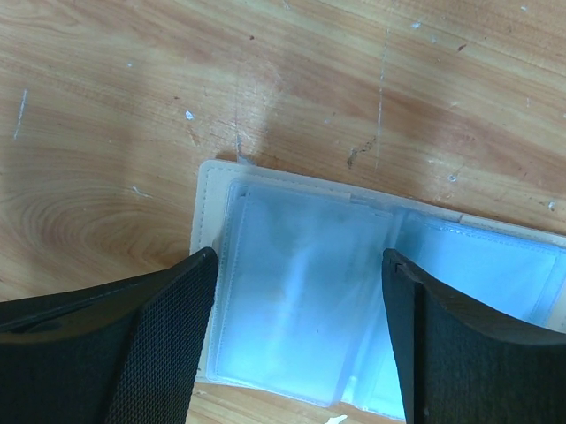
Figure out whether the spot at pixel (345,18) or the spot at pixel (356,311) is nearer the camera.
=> spot at pixel (345,18)
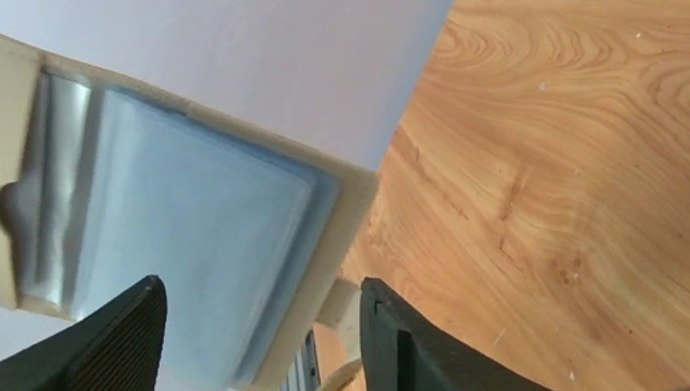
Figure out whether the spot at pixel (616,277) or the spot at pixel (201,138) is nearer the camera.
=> spot at pixel (201,138)
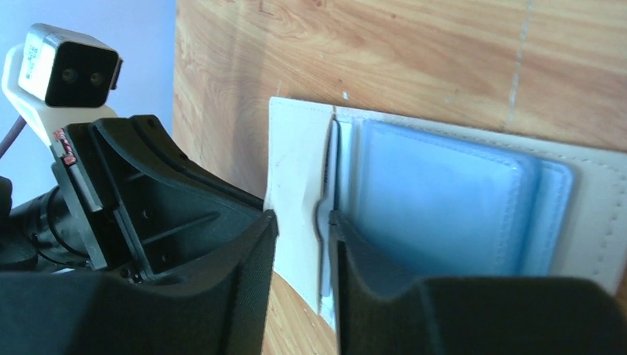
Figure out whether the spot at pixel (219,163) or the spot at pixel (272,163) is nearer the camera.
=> spot at pixel (272,163)
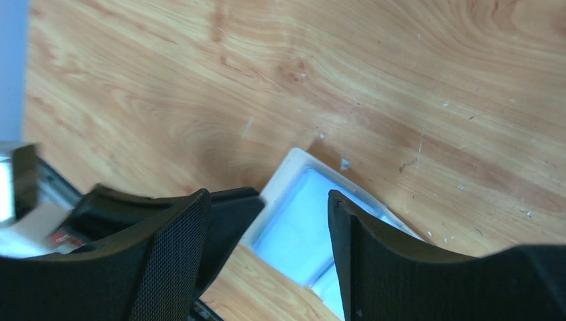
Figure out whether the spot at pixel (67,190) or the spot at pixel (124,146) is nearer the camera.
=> spot at pixel (124,146)
